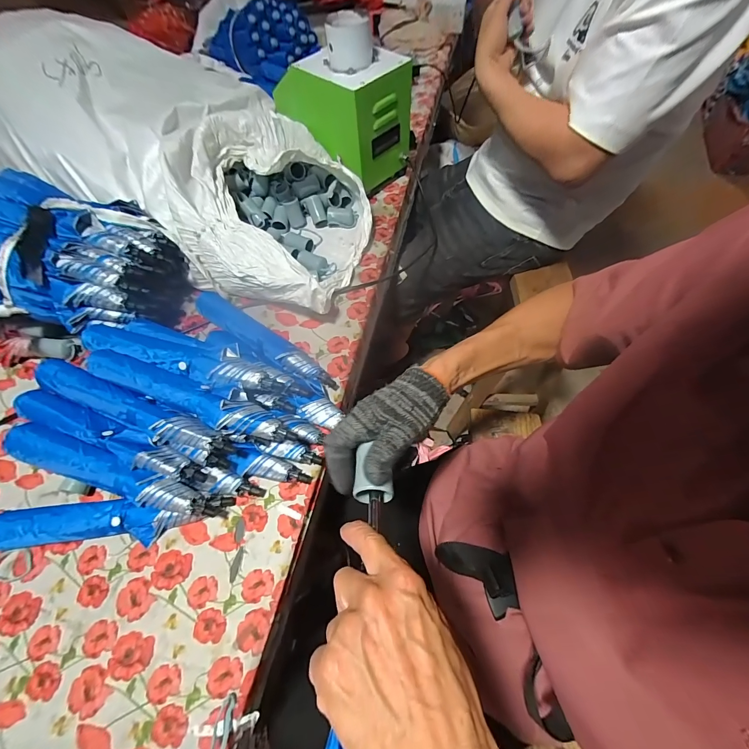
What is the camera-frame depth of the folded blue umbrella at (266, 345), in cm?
63.6
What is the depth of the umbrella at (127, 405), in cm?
50.2
